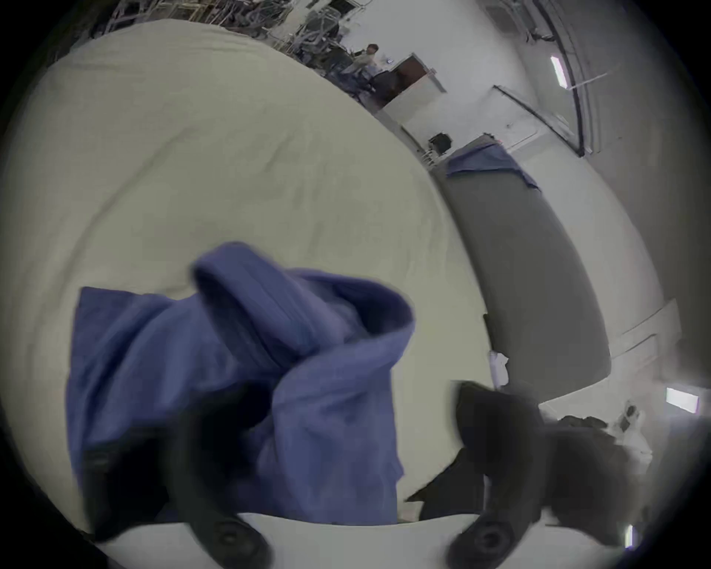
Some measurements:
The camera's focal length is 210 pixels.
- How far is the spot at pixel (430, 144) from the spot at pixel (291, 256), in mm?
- around 7160 millimetres
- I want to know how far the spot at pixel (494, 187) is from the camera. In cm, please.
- around 87 centimetres
